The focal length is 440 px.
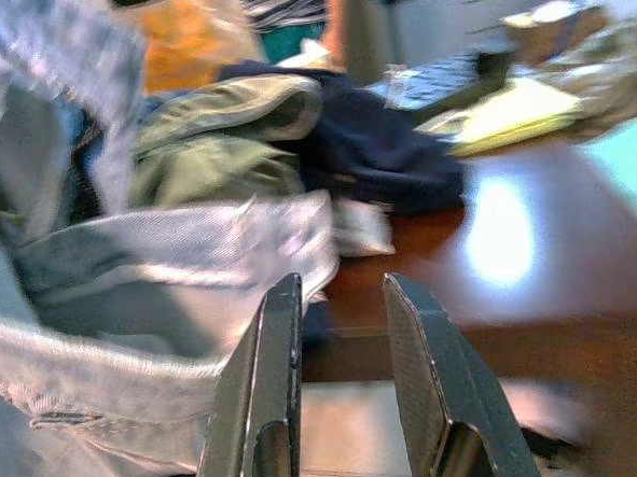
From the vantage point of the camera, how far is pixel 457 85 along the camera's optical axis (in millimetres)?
601

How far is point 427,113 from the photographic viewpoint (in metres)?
0.573

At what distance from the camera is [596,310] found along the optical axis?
295mm

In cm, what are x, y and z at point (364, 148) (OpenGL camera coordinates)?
(4.5, 8.8, -42.1)

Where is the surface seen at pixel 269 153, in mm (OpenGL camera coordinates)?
(-38, 66, -337)

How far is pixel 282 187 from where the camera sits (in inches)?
13.48

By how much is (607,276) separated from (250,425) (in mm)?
332

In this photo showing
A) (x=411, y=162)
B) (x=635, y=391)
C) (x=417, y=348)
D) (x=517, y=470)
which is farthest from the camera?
(x=411, y=162)

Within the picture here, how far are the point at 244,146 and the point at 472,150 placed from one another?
32.2 centimetres

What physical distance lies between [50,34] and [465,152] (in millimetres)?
464

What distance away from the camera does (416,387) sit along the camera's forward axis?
3.22 inches

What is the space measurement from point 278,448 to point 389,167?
0.379 meters

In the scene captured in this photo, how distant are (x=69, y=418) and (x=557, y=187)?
1.432 feet

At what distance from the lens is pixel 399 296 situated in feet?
0.323

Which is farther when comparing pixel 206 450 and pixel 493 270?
pixel 493 270

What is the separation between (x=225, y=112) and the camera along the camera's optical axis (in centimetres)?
34.4

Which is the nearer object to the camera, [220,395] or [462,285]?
[220,395]

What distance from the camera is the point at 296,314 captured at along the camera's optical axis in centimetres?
9.1

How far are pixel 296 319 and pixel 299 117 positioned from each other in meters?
0.289

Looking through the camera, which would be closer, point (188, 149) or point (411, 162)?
point (188, 149)

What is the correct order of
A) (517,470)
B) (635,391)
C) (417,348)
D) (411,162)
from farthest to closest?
(411,162)
(635,391)
(417,348)
(517,470)

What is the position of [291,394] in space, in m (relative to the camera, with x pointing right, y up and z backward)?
(-0.004, -0.025, -0.071)

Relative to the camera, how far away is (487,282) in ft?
1.122
